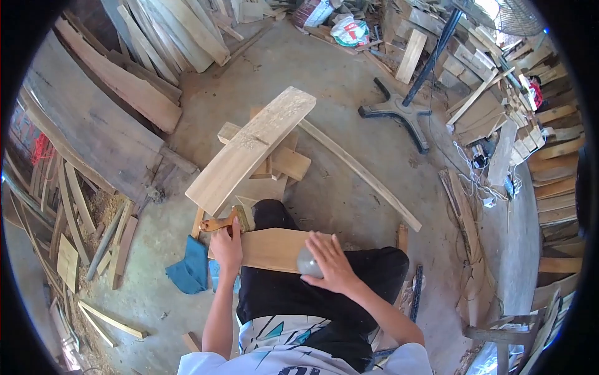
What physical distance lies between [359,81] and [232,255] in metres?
1.246

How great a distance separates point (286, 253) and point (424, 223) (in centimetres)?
70.7

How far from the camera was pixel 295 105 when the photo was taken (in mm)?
619

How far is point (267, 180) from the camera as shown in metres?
0.677

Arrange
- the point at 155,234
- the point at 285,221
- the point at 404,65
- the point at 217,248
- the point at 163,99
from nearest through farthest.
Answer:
1. the point at 217,248
2. the point at 285,221
3. the point at 155,234
4. the point at 163,99
5. the point at 404,65

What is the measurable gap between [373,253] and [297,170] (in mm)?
391

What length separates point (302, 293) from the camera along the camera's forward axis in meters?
0.449

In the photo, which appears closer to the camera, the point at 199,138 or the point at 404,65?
the point at 199,138

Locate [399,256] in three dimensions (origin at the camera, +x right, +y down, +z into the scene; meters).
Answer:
(0.360, 0.229, 0.586)

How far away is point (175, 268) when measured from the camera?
636mm

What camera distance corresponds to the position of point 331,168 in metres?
0.846

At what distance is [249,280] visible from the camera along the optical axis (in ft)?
1.524

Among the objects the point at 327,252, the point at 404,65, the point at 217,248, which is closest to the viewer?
the point at 217,248

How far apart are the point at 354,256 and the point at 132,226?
968mm

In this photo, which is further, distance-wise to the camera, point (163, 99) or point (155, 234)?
point (163, 99)

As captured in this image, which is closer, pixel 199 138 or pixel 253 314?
pixel 253 314

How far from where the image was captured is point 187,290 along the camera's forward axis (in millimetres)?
615

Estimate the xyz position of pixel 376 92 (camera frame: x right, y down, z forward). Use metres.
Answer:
(0.513, -0.638, 1.056)

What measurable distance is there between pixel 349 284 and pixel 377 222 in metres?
0.428

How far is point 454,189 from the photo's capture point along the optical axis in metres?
0.821

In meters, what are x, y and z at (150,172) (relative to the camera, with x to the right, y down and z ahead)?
(-0.713, -0.094, 0.733)

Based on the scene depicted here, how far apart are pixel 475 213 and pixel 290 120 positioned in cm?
125.7

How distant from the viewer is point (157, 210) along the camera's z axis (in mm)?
715
